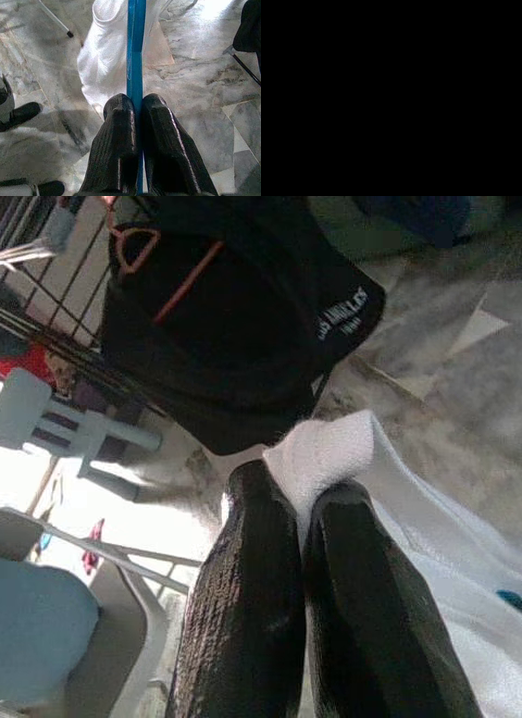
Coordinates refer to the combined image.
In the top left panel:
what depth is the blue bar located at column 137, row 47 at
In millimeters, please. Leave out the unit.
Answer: 92
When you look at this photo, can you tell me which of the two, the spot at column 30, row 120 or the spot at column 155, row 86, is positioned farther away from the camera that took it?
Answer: spot at column 155, row 86
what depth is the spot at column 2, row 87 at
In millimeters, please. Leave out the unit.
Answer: 439
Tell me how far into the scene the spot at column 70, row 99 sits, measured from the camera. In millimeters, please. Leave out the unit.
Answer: 822
